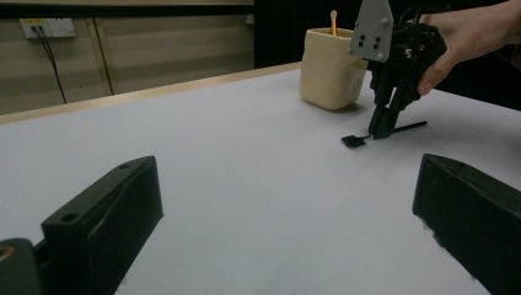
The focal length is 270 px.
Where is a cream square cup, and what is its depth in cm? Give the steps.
Pixel: (332, 70)
Opposite edges: (301, 64), (364, 73)
Size in the image = sqrt((364 - 301)**2 + (73 - 64)**2) = 64 px
True size ~ 9.8 cm
Distance = focal length * true size / size in the image = 270 * 9.8 / 64 = 41.3 cm
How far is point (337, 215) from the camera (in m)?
0.23
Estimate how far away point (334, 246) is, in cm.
20.4
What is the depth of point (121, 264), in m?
0.07
